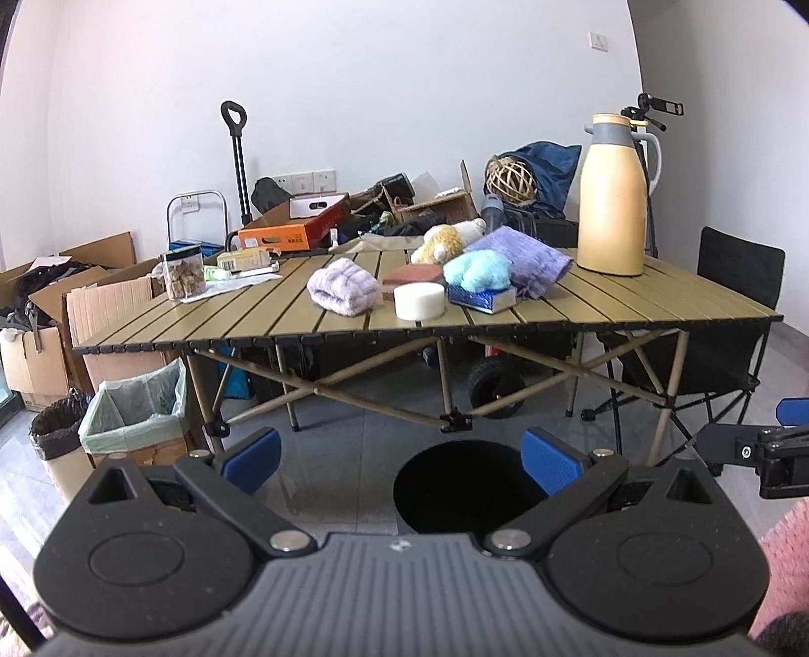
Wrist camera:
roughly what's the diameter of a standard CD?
About 12 cm
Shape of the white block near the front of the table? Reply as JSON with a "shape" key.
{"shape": "cylinder"}
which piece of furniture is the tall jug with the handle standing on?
The jug is standing on the slatted folding table.
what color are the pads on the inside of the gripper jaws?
The gripper pads are blue.
How wide is the white round block near 419,300, for grasping purposes? I need it in mm.
Looks like 63 mm.
